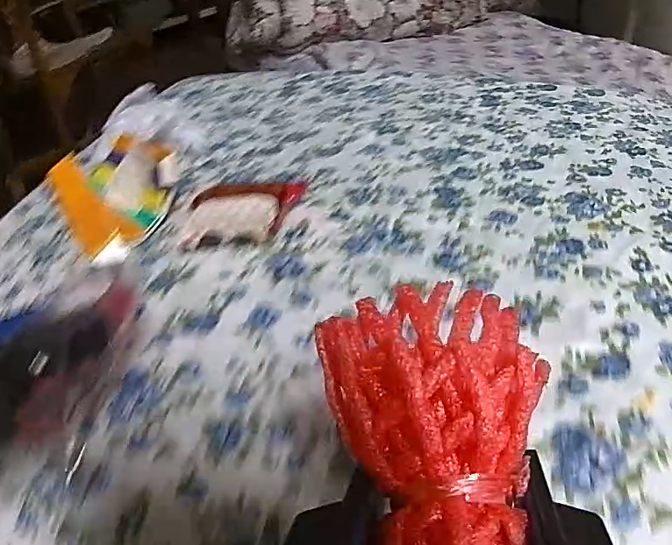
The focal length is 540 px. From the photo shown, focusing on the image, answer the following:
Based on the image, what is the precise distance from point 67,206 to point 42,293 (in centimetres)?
5.6

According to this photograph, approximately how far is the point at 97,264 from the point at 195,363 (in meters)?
0.112

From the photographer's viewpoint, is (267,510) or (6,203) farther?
(6,203)

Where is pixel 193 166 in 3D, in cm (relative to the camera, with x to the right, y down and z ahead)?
(-9.8, -7.3, 35.5)

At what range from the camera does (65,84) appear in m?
1.245

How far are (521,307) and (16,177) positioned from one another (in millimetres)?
1823

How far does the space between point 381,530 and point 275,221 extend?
0.182m

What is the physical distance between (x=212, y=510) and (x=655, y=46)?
167.8 cm

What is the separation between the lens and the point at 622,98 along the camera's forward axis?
1.287 feet

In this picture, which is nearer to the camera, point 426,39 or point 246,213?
point 246,213

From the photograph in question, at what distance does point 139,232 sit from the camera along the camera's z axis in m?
0.290

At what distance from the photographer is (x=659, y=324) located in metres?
0.189

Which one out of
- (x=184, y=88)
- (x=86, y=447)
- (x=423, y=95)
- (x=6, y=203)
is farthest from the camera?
(x=6, y=203)

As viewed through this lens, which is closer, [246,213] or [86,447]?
[86,447]

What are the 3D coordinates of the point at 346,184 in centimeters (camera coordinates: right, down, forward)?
(0.5, -5.0, 30.4)

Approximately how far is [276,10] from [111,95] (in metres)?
0.905

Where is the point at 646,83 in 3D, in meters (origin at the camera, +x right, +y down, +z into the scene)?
(0.622, -0.419, 0.951)

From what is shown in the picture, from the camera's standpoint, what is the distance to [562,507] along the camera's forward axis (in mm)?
86

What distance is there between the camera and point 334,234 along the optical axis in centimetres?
26.5

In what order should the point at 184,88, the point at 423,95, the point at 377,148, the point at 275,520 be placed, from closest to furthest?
the point at 275,520, the point at 377,148, the point at 423,95, the point at 184,88

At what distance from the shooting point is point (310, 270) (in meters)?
0.245

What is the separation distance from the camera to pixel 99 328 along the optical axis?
194 millimetres

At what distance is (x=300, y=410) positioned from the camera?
0.184 m
